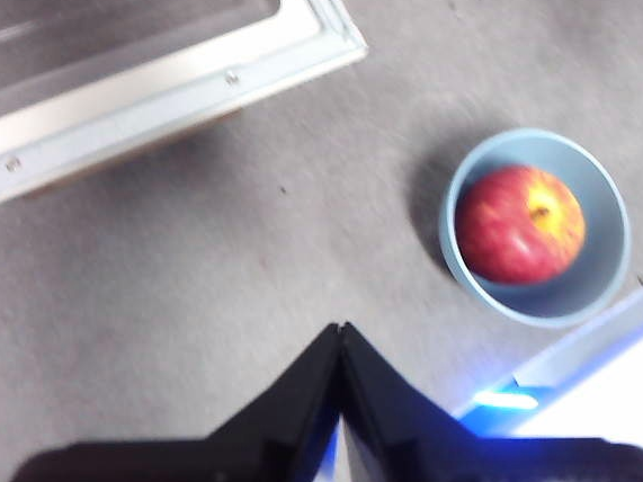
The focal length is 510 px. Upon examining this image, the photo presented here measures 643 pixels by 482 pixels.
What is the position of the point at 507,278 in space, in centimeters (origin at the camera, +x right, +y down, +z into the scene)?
(11.3, 2.3, 30.8)

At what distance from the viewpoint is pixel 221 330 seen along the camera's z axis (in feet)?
1.02

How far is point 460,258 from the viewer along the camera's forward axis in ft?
0.94

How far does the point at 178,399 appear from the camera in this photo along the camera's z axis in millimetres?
300

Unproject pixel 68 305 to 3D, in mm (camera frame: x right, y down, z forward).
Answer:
(-144, 37, 299)

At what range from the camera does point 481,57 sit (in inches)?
14.92

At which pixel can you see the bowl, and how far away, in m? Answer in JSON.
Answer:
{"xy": [603, 257], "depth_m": 0.316}

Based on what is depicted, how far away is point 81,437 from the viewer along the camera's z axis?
288mm

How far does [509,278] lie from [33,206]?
0.28 m

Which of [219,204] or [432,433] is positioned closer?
[432,433]

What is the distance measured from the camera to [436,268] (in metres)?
0.34

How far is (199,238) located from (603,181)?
0.835 ft

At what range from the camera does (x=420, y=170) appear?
355 mm

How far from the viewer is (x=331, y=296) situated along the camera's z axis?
32.7 cm

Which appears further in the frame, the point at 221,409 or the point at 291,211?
the point at 291,211

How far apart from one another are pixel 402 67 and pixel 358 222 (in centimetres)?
12.1

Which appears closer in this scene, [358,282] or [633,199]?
[358,282]

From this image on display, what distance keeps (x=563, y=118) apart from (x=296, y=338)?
0.26 m
